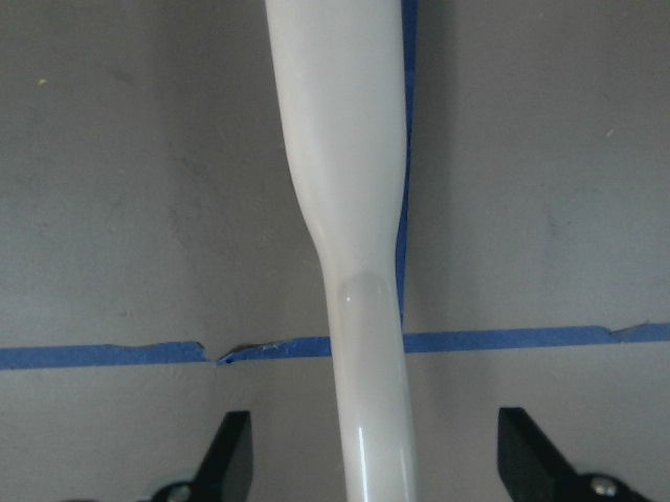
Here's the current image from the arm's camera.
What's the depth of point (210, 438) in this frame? 8.8 inches
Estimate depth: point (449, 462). 9.5 inches
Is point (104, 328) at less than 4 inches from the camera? no
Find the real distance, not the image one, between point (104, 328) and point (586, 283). 8.5 inches
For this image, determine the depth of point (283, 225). 8.0 inches
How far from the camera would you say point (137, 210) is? 7.7 inches
